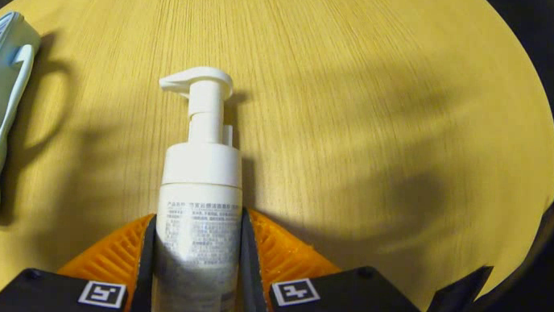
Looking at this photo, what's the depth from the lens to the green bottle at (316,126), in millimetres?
no green bottle in this image

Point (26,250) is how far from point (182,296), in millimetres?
205 millimetres

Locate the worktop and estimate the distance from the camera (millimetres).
(343,57), 202 millimetres

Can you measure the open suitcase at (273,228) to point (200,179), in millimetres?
no open suitcase in this image

